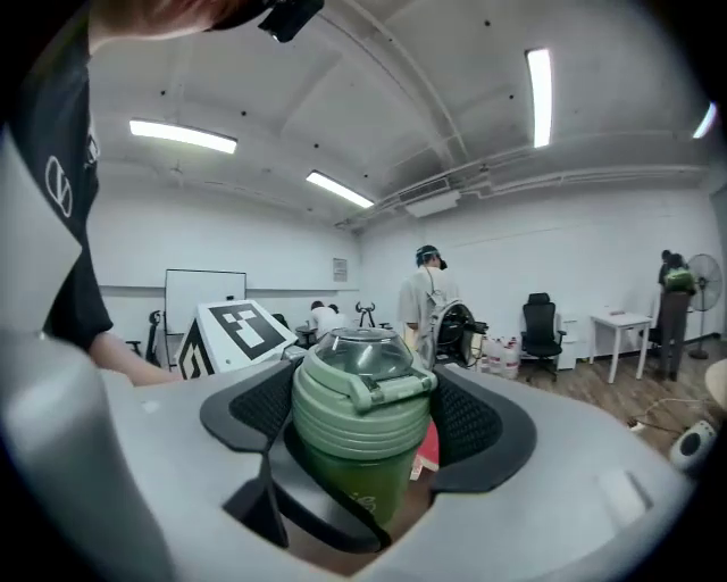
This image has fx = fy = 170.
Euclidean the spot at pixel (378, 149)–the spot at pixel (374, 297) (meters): 3.15
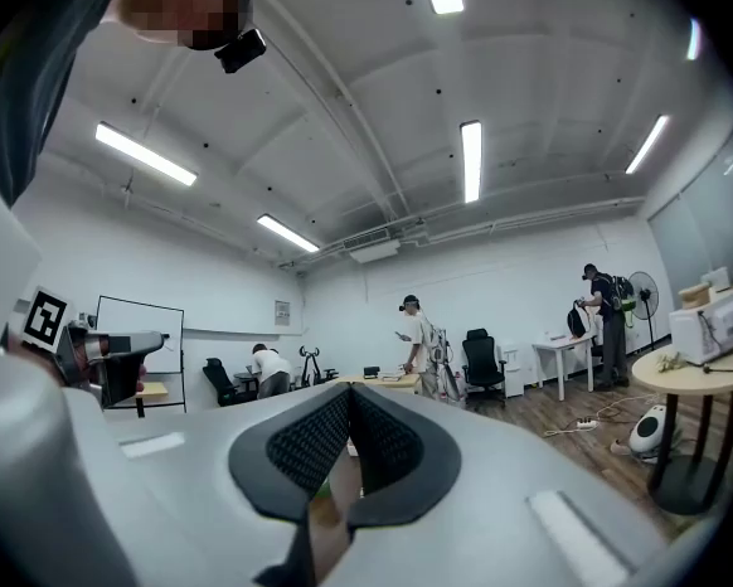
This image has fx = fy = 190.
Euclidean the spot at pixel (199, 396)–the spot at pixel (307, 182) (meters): 3.75
